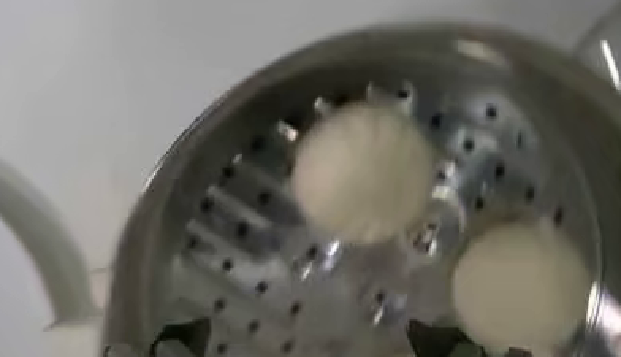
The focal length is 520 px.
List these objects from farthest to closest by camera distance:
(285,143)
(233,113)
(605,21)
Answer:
1. (605,21)
2. (285,143)
3. (233,113)

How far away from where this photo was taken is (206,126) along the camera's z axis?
0.238 meters

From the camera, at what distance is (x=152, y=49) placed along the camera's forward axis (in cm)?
42.1

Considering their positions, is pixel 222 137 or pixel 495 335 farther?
pixel 495 335

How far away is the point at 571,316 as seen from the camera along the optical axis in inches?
11.87

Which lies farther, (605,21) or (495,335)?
(605,21)

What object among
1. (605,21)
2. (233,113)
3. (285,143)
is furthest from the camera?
(605,21)

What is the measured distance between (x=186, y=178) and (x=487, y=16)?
1.045ft

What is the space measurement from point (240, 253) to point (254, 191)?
37mm

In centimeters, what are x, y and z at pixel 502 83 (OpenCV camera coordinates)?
(10.7, -5.3, 29.7)

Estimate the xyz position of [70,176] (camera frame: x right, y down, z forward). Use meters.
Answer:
(-0.201, -0.001, 0.425)

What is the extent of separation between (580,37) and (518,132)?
21.4cm

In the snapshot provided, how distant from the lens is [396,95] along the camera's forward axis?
0.298 m

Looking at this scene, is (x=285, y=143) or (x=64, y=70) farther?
(x=64, y=70)

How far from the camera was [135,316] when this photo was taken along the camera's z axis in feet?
0.876

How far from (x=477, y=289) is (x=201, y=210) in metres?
0.167

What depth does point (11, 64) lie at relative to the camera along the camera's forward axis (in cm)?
40.7

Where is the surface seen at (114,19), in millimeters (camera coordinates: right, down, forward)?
(-157, -126, 414)

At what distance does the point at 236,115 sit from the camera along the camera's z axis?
0.847 ft

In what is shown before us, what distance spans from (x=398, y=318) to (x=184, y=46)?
0.270 meters

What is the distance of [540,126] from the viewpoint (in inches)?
12.10

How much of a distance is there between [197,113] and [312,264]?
19.0cm

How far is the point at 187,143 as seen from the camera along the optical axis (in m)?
0.236
